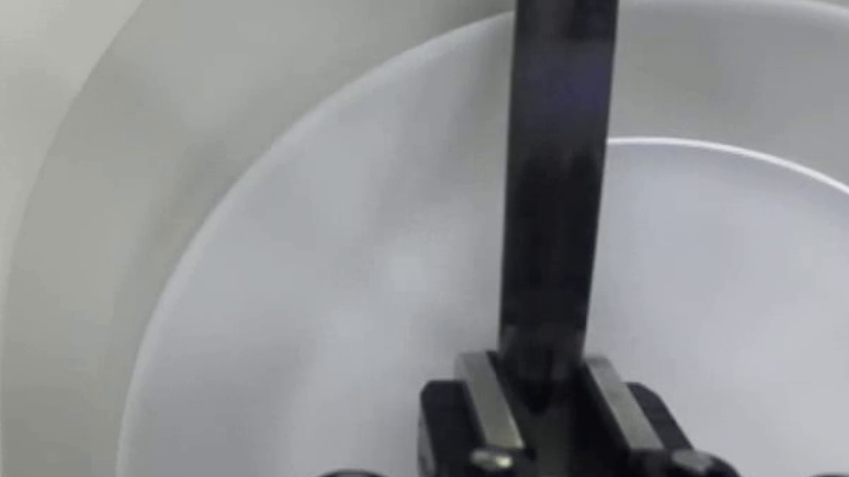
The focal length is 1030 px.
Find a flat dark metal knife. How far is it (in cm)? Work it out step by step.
Pixel: (564, 78)
Edges: (510, 96), (611, 104)
Size in pixels = √((611 − 510)² + (104 − 96)²) = 101 px
Real size ≈ 1.5 cm
Distance = focal length × real size / size in pixels = 1030 × 1.5 / 101 = 15.3 cm
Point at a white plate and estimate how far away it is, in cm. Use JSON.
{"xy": [80, 287], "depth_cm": 19.9}
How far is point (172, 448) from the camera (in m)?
0.200
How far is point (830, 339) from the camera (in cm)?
18.8
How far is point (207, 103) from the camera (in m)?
0.189
